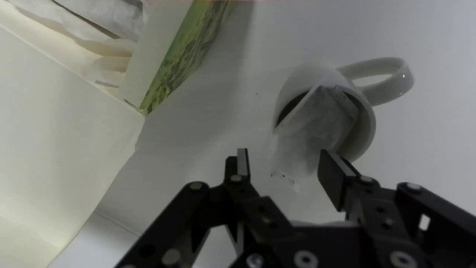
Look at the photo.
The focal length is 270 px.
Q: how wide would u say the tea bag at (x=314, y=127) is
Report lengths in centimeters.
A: 4.5 centimeters
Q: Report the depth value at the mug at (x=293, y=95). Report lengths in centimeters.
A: 19.2 centimeters
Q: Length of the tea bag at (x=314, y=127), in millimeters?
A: 79 millimeters
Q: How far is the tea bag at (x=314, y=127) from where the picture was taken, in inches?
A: 7.4 inches
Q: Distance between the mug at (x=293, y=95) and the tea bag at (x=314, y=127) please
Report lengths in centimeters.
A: 2.7 centimeters
